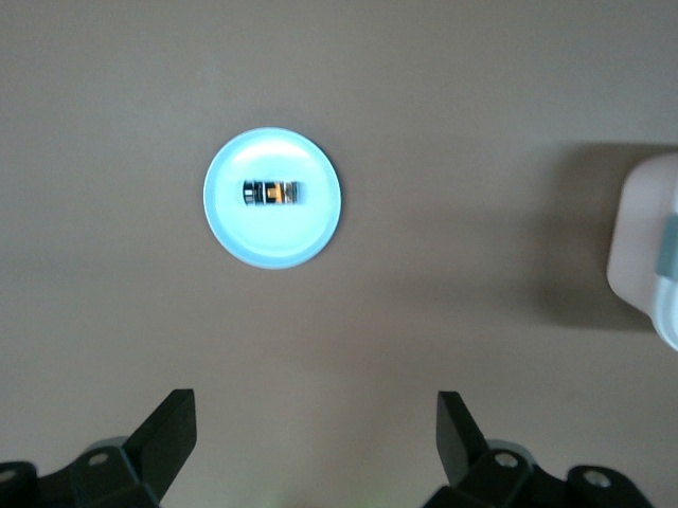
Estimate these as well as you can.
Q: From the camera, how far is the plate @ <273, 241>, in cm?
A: 57.5
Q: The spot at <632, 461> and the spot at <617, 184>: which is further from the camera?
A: spot at <632, 461>
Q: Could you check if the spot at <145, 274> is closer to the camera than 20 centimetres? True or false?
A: false
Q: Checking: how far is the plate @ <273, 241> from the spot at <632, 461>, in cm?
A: 64.4
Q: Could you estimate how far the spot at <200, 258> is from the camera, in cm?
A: 58.9
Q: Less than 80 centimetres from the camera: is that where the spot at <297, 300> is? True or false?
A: true
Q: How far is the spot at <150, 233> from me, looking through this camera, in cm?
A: 58.4
